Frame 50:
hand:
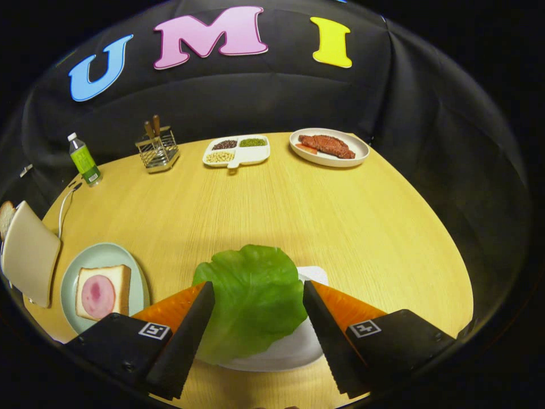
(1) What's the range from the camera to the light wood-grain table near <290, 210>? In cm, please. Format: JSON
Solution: {"answer_cm": 29.7}
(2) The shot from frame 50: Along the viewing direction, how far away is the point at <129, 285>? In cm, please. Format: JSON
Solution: {"answer_cm": 17.3}
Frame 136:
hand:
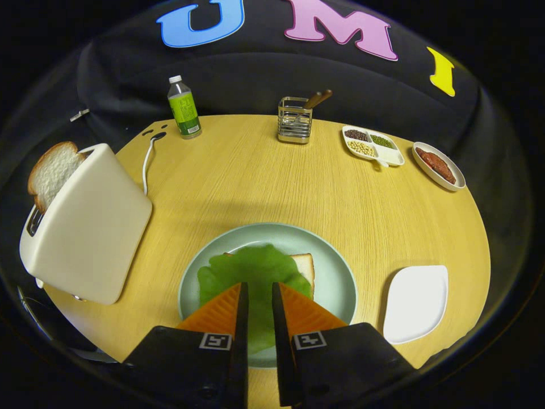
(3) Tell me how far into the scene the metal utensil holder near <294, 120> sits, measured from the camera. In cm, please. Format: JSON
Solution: {"answer_cm": 39.8}
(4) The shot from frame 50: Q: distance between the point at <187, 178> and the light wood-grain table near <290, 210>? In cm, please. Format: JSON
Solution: {"answer_cm": 25.0}
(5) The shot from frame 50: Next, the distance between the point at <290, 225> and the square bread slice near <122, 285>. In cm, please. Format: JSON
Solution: {"answer_cm": 26.1}
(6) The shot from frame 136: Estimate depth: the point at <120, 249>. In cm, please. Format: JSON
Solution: {"answer_cm": 18.7}
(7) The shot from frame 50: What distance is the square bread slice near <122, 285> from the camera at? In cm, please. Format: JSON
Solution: {"answer_cm": 16.1}
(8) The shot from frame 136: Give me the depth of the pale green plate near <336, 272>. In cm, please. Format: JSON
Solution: {"answer_cm": 20.9}
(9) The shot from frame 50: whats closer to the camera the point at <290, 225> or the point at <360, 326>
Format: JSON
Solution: {"answer": "point at <360, 326>"}
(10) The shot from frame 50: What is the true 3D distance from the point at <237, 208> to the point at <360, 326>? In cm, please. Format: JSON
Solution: {"answer_cm": 26.7}
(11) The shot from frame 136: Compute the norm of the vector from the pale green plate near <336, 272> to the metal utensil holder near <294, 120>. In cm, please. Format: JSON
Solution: {"answer_cm": 37.5}
